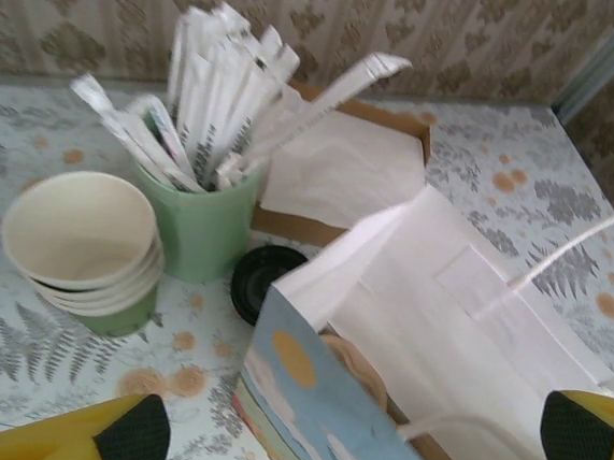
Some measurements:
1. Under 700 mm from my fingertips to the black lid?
yes
